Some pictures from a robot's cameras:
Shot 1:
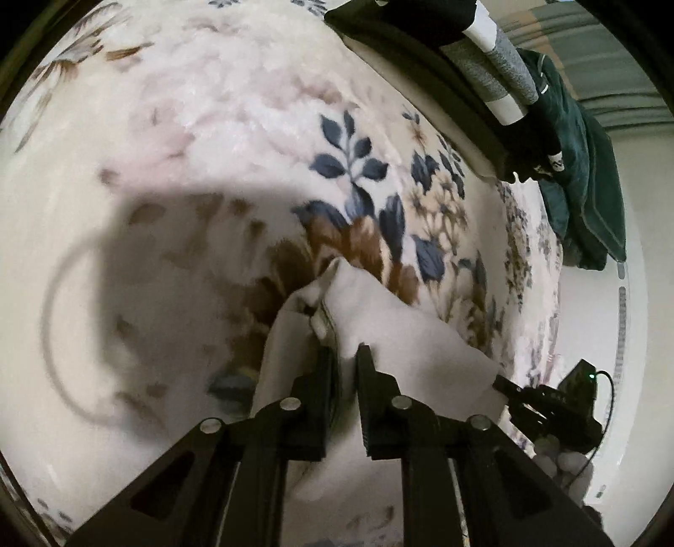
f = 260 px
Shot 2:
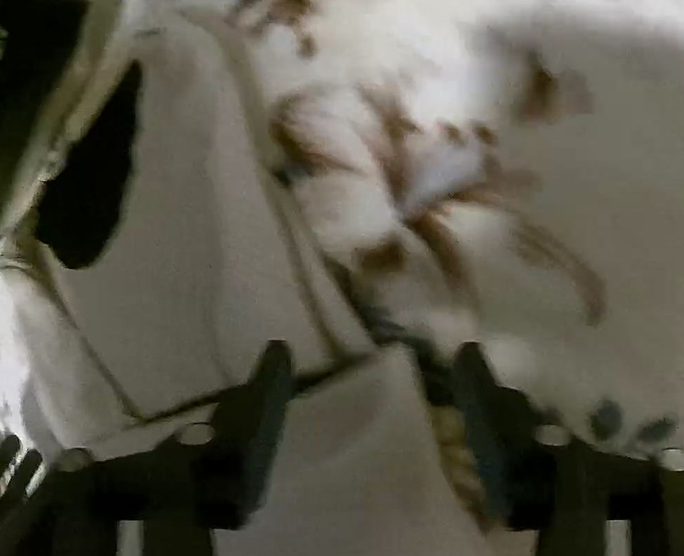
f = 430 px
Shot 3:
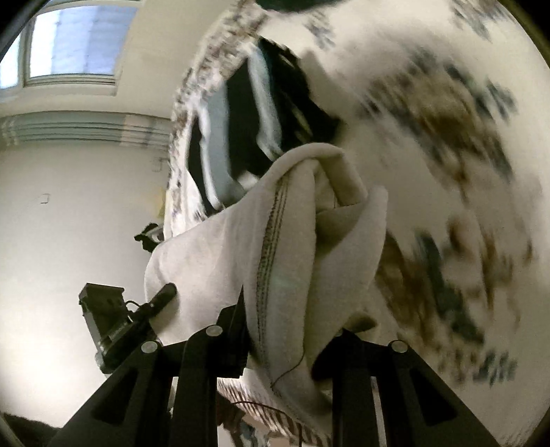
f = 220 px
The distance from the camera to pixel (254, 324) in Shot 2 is 8 in.
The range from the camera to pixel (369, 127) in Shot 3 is 11 in.
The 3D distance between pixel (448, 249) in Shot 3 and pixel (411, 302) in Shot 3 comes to 3 in.
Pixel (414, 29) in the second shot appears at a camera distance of 7 in.
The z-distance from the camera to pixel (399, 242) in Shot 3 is 10 in.
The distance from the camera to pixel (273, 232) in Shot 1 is 5 in.
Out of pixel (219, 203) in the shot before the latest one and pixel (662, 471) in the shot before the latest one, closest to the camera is pixel (662, 471) in the shot before the latest one.
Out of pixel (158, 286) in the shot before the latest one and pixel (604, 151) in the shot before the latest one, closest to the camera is pixel (604, 151) in the shot before the latest one.
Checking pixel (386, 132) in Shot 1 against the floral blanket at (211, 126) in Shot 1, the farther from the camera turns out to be pixel (386, 132) in Shot 1.
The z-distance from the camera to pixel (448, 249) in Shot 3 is 8 in.
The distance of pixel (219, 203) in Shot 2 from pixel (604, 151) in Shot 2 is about 7 in.
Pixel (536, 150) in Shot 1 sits 7 in from the camera.
